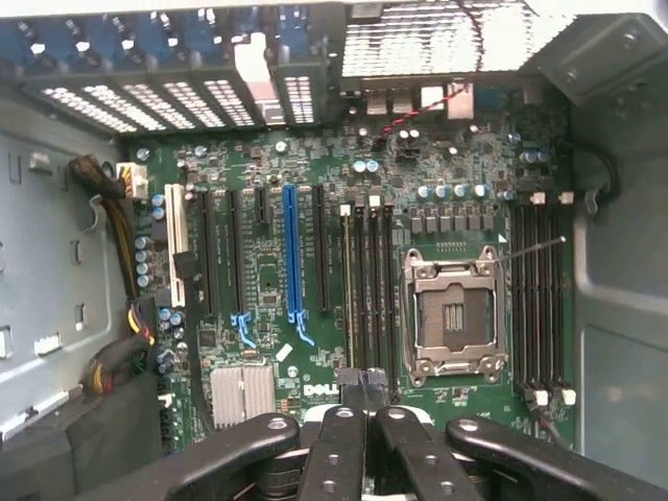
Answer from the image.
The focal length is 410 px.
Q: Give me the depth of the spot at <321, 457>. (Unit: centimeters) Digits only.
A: 8.3
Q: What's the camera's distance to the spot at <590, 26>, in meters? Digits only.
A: 0.203
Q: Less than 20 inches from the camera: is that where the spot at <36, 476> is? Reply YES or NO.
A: YES.
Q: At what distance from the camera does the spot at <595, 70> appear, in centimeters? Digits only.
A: 22.2
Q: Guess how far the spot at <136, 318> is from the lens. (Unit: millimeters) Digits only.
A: 274
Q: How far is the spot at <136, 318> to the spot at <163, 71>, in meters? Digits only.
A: 0.161
